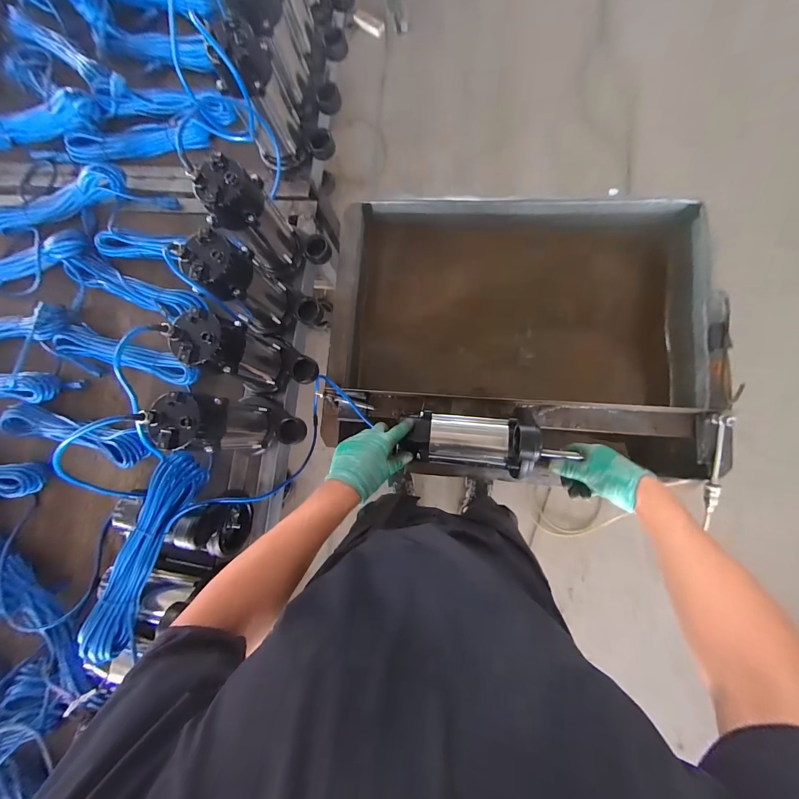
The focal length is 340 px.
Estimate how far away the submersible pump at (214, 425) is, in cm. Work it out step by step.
Opposite edges: (141, 419), (305, 423)
Physical size ~ 29.1 cm
Size in pixels = sqrt((305 - 141)**2 + (423 - 419)**2) = 164 px
Depth = focal length * physical size / size in pixels = 340 * 29.1 / 164 = 60.3 cm
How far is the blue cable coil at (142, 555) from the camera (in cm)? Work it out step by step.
Opposite edges: (191, 453), (92, 665)
Physical size ~ 41.0 cm
Size in pixels = sqrt((191 - 92)**2 + (665 - 453)**2) = 234 px
Depth = focal length * physical size / size in pixels = 340 * 41.0 / 234 = 59.6 cm
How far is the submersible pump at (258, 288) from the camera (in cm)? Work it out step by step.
Opposite edges: (185, 239), (315, 326)
Physical size ~ 28.5 cm
Size in pixels = sqrt((315 - 185)**2 + (326 - 239)**2) = 156 px
Depth = focal length * physical size / size in pixels = 340 * 28.5 / 156 = 62.1 cm
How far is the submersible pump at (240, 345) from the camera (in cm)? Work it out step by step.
Opposite edges: (161, 326), (316, 377)
Physical size ~ 29.4 cm
Size in pixels = sqrt((316 - 161)**2 + (377 - 326)**2) = 163 px
Depth = focal length * physical size / size in pixels = 340 * 29.4 / 163 = 61.3 cm
